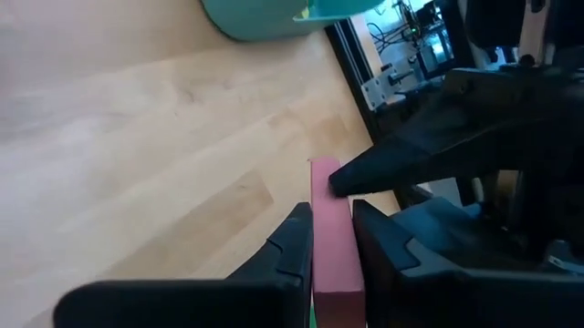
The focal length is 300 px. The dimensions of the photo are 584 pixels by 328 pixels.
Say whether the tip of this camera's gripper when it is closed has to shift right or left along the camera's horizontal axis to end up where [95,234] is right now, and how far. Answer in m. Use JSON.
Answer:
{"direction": "left", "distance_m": 0.161}

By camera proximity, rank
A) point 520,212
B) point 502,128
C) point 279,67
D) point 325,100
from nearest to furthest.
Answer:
point 502,128 → point 520,212 → point 279,67 → point 325,100

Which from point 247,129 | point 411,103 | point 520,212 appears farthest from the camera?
point 411,103

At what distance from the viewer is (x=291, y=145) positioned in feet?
1.307

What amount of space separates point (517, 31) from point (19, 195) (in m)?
0.299

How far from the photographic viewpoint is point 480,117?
0.117m

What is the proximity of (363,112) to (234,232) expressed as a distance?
35.0 centimetres

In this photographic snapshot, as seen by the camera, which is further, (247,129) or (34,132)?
(247,129)

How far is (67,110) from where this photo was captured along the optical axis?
223mm

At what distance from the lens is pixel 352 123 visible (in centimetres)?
52.3

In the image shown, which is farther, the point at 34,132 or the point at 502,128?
the point at 34,132

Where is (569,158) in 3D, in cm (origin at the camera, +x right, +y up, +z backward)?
(9.2, 0.3, -9.7)

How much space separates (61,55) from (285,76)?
0.840ft

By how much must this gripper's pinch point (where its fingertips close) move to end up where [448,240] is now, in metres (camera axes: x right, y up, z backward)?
(0.057, -0.014, -0.019)

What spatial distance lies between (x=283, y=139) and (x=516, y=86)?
300mm

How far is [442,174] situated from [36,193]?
0.821 feet

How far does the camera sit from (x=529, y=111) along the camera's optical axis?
10.0cm

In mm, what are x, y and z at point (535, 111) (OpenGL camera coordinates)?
(81, 19, -98)

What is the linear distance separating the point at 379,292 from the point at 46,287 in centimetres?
23.2

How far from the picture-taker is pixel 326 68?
494 mm

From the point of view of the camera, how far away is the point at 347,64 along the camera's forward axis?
0.529 m

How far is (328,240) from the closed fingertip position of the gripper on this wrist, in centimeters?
2.2

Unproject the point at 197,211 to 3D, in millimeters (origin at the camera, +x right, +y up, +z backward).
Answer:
(-93, -44, -284)

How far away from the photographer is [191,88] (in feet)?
0.996

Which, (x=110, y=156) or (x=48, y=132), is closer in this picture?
(x=48, y=132)

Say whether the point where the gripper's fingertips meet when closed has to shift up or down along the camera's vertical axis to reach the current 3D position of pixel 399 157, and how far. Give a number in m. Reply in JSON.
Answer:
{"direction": "up", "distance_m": 0.023}

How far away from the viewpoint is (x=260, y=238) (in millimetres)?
331
